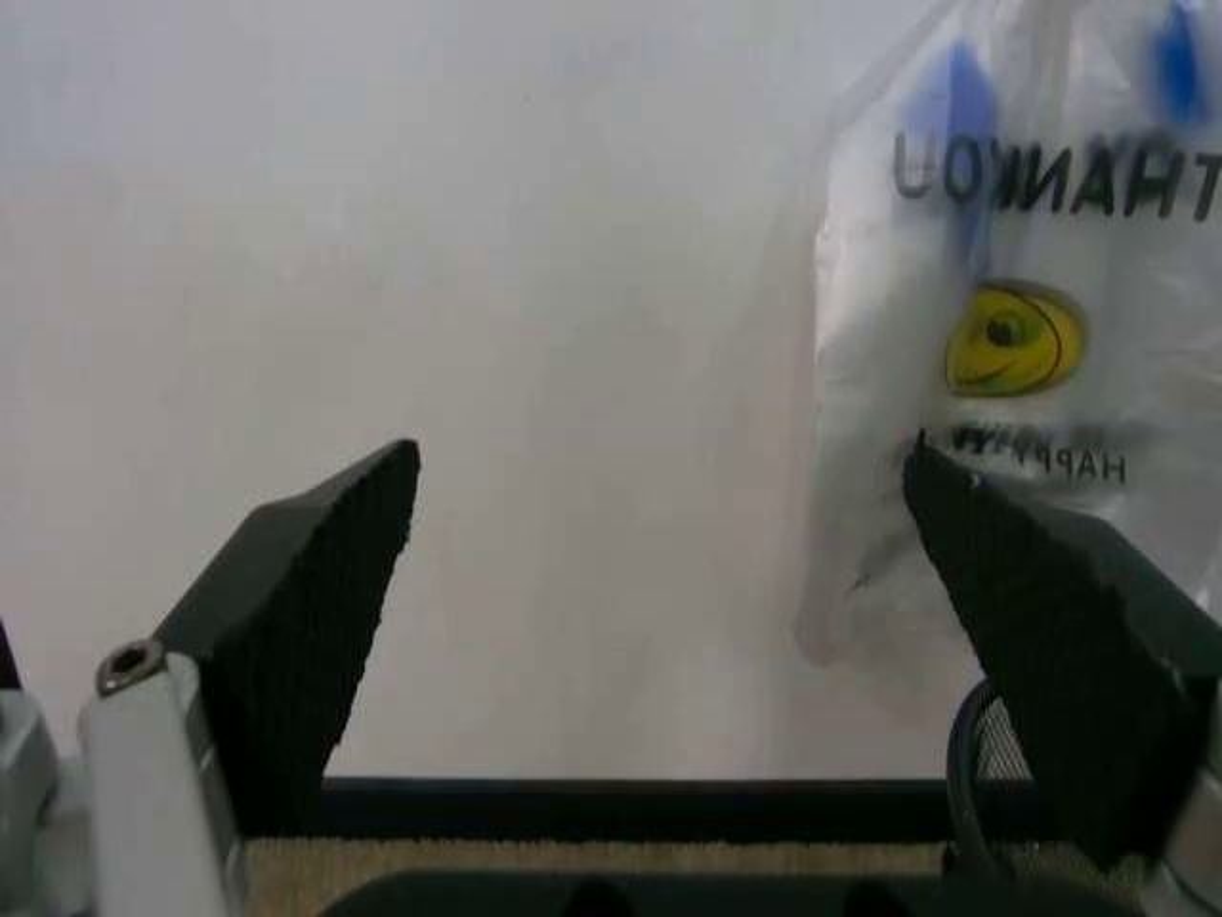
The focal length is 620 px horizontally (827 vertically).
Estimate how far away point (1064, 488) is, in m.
0.44
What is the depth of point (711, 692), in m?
0.51
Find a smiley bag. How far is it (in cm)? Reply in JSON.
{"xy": [1016, 268], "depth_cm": 41.9}
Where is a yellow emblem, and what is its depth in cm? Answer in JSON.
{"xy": [1016, 344], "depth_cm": 42.8}
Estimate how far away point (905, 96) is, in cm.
38.0
